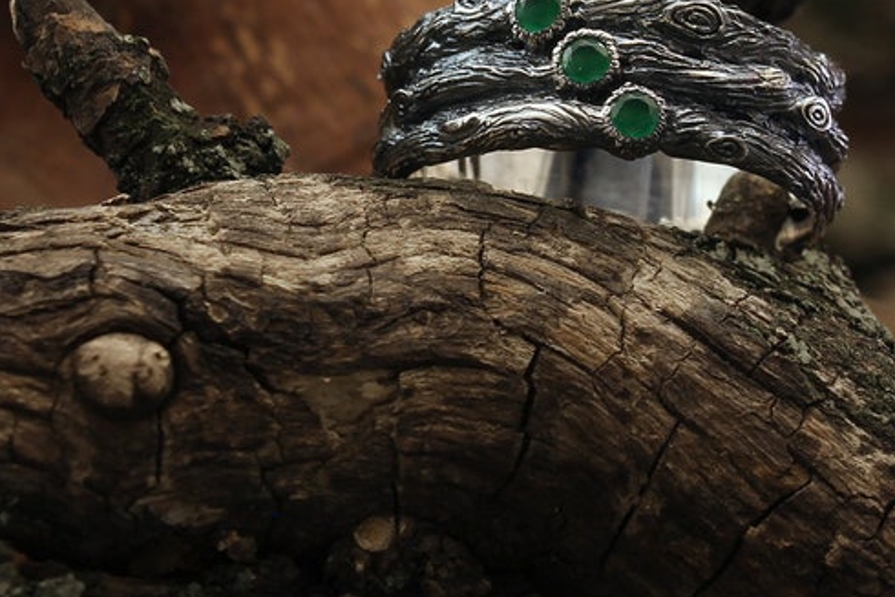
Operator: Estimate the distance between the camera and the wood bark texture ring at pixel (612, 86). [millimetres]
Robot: 141 mm
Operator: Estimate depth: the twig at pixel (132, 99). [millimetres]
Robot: 138 mm
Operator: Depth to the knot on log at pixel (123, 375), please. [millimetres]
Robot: 125 mm
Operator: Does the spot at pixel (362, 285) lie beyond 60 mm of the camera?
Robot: yes
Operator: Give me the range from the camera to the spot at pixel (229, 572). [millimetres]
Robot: 129 mm
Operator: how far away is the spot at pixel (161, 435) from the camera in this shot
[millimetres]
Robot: 127 mm
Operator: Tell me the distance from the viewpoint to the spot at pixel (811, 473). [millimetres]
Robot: 130 mm
